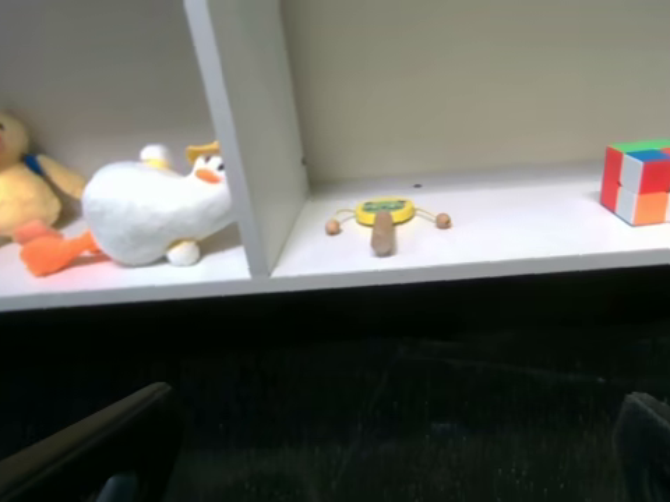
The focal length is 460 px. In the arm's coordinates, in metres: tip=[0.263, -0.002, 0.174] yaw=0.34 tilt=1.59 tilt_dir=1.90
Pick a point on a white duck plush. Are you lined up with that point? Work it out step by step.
White duck plush: at (157, 209)
Where the gripper would land if it went straight down: below the image
Gap right in the image ≈ -0.177 m
Gap up in the image ≈ 0.223 m
Image right, in the arm's axes = (cos(yaw), sin(yaw)) = (cos(0.34), sin(0.34)) = (0.943, 0.333)
Image up, in the arm's axes = (-sin(yaw), cos(yaw)) = (-0.333, 0.943)
Move = gap right * image right + gap up * image up = -0.177 * (0.943, 0.333) + 0.223 * (-0.333, 0.943) = (-0.241, 0.151) m
New position = tip + move = (0.263, -0.002) + (-0.241, 0.151) = (0.022, 0.149) m
Distance to move = sqrt((-0.241)^2 + 0.151^2) = 0.284 m
Lined up (within 0.02 m)? 0.284 >= 0.02, so no
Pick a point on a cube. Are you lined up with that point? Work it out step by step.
Cube: at (653, 176)
Where the gripper would land if it went straight down: below the image
Gap right in the image ≈ 0.174 m
Gap up in the image ≈ 0.240 m
Image right, in the arm's axes = (cos(yaw), sin(yaw)) = (cos(0.34), sin(0.34)) = (0.943, 0.333)
Image up, in the arm's axes = (-sin(yaw), cos(yaw)) = (-0.333, 0.943)
Move = gap right * image right + gap up * image up = 0.174 * (0.943, 0.333) + 0.240 * (-0.333, 0.943) = (0.084, 0.284) m
New position = tip + move = (0.263, -0.002) + (0.084, 0.284) = (0.347, 0.282) m
Distance to move = sqrt(0.084^2 + 0.284^2) = 0.296 m
Lined up (within 0.02 m)? 0.296 >= 0.02, so no
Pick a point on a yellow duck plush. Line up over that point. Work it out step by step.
Yellow duck plush: at (2, 188)
Where the gripper would land if it went straight down: below the image
Gap right in the image ≈ -0.340 m
Gap up in the image ≈ 0.284 m
Image right, in the arm's axes = (cos(yaw), sin(yaw)) = (cos(0.34), sin(0.34)) = (0.943, 0.333)
Image up, in the arm's axes = (-sin(yaw), cos(yaw)) = (-0.333, 0.943)
Move = gap right * image right + gap up * image up = -0.340 * (0.943, 0.333) + 0.284 * (-0.333, 0.943) = (-0.415, 0.155) m
New position = tip + move = (0.263, -0.002) + (-0.415, 0.155) = (-0.152, 0.153) m
Distance to move = sqrt((-0.415)^2 + 0.155^2) = 0.443 m
Lined up already (within 0.02 m)? 0.443 >= 0.02, so no
